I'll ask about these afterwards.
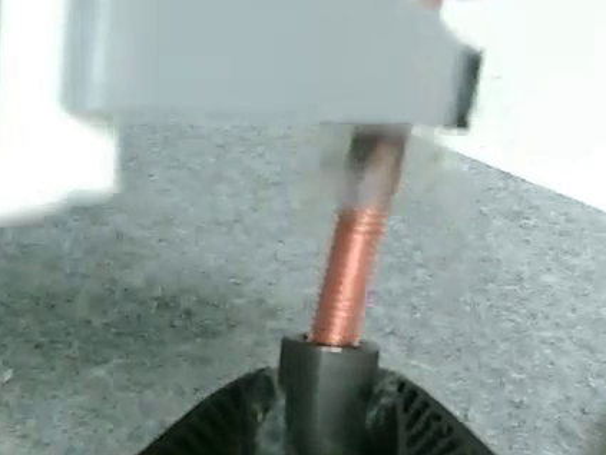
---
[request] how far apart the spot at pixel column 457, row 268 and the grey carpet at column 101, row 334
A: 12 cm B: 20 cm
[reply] B
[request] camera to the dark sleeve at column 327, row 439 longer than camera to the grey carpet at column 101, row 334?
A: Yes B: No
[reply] B
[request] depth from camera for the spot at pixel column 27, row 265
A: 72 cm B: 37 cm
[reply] B
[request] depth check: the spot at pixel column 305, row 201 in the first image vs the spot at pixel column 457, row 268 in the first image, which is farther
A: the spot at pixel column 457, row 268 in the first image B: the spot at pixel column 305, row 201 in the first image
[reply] B
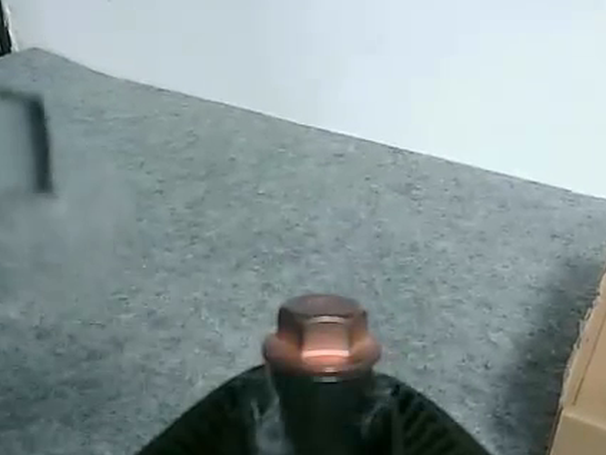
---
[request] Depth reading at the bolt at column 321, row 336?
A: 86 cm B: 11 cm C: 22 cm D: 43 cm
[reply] B
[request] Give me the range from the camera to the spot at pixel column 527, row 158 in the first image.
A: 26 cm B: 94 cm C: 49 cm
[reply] C
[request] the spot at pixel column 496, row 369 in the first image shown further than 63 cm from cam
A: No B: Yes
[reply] A
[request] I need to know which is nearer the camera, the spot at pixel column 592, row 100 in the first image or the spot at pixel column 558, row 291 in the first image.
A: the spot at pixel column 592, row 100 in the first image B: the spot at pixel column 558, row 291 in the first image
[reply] B
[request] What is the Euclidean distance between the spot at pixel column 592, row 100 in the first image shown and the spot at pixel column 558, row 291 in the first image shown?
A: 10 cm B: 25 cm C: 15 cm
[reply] C
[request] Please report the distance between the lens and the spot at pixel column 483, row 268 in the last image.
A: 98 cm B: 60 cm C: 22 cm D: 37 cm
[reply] D
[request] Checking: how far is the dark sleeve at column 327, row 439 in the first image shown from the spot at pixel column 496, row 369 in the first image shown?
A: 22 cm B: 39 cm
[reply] A
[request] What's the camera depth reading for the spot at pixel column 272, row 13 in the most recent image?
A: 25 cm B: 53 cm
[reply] B
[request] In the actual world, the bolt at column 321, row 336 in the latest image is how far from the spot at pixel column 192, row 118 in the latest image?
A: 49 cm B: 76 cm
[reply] A
